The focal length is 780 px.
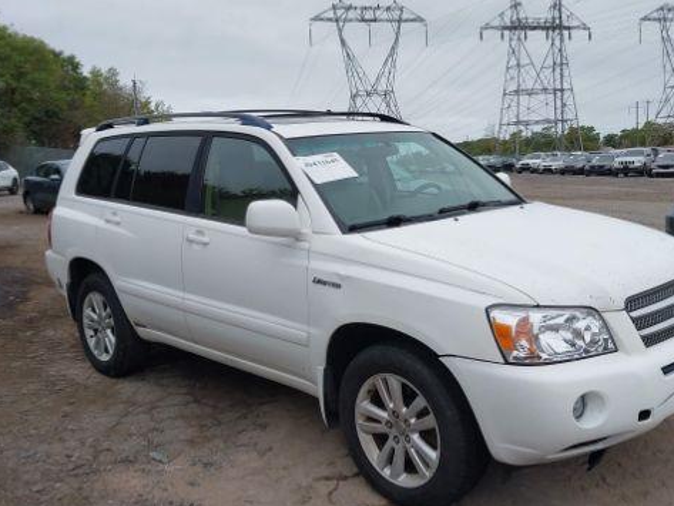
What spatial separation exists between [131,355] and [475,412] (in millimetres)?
2980

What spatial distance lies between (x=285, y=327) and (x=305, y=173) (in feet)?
2.56

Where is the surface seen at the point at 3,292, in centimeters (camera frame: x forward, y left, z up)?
(887, 369, -44)

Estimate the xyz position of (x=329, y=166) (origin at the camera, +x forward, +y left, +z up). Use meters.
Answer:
(4.06, 0.04, 0.45)

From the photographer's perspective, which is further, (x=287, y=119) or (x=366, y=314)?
(x=287, y=119)

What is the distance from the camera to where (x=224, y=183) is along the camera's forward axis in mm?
4481

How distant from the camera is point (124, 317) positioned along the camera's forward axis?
526 cm

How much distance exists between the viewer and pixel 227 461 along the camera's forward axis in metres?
4.07

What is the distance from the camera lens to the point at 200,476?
3.92 meters

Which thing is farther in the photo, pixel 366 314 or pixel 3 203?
pixel 3 203

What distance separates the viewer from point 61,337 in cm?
679

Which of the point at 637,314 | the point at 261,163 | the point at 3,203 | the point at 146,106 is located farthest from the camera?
the point at 146,106

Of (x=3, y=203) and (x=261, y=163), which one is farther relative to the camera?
(x=3, y=203)

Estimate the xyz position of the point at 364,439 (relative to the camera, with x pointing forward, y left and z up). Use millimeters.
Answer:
(3598, -126, -857)

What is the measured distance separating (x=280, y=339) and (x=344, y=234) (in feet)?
2.22

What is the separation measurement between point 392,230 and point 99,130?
300cm

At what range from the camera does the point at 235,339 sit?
4.28 metres

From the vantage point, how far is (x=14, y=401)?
5.16 meters

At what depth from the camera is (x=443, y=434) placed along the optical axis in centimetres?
319

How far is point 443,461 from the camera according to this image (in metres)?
3.21

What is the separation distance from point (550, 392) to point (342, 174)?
1.66 m

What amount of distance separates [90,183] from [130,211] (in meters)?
0.78

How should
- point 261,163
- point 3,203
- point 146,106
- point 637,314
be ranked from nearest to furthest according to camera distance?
point 637,314, point 261,163, point 3,203, point 146,106
